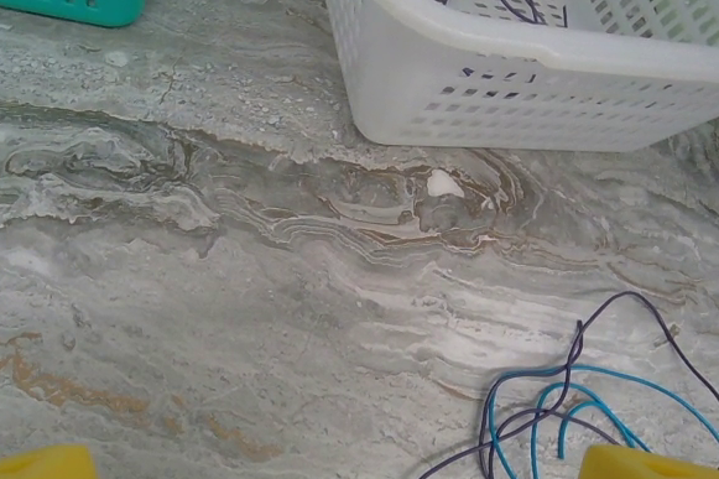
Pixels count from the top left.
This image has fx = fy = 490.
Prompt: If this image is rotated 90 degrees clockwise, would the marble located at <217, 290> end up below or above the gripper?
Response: above

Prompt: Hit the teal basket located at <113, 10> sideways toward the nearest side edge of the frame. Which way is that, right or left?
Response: left

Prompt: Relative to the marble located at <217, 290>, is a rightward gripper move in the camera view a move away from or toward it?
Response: away from

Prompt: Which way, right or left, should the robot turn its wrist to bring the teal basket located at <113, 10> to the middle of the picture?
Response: left

